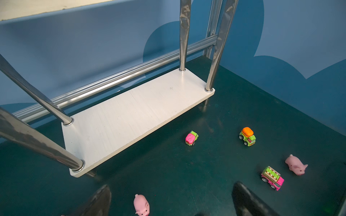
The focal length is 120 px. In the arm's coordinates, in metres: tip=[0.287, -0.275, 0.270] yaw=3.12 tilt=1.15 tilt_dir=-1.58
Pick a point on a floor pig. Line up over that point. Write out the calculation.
Floor pig: at (141, 204)
Spot straight below the gripper: (169, 214)
Error right in the picture ~ -0.066 m
Error up in the picture ~ 0.017 m
Picture right, in the arm's axes = (cos(yaw), sin(yaw)) = (cos(3.12), sin(3.12)) = (-1.000, 0.022)
Picture up, in the arm's axes = (-sin(yaw), cos(yaw)) = (-0.022, -1.000)
Move = error right * picture right + error up * picture up = -0.066 * (-1.000, 0.022) + 0.017 * (-0.022, -1.000) = (0.066, -0.018) m
Target = tip + move = (0.287, -0.275) + (0.066, -0.018) = (0.353, -0.293) m
Length of the move = sqrt(0.066**2 + (-0.018)**2) = 0.068 m
Already lined up (within 0.02 m)? 0.068 >= 0.02, so no
